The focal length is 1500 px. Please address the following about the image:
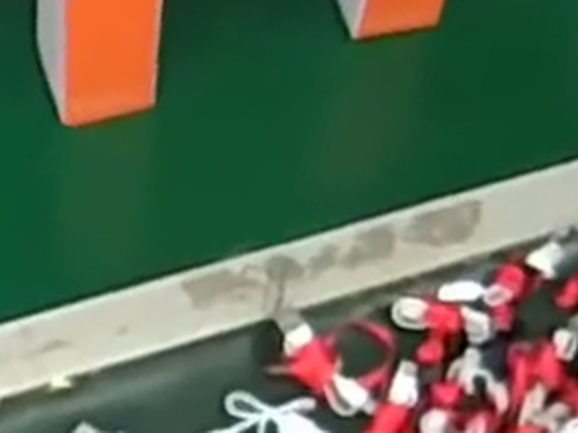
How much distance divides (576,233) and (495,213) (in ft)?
0.156

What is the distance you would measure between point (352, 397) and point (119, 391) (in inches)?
4.92

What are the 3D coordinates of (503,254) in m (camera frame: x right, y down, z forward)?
(0.121, 0.021, 0.867)

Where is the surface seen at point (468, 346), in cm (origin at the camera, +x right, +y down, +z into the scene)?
(9.7, 7.0, 83.4)

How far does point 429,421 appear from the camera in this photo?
0.810m

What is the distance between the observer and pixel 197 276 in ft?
2.788

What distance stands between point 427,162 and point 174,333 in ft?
1.079

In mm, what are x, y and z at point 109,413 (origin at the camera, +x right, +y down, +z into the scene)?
(-96, 105, 802)

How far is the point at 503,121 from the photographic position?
110.0cm

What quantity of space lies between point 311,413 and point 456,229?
0.144m

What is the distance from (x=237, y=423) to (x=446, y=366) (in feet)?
0.385

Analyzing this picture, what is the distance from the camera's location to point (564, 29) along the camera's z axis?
1087 millimetres

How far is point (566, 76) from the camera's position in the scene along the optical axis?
1.097 m

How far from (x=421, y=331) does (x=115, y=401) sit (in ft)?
0.562

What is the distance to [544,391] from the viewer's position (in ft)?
2.684

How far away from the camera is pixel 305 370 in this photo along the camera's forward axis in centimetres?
81.5

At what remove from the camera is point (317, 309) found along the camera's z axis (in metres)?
0.840

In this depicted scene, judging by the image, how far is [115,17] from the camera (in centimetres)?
79.2
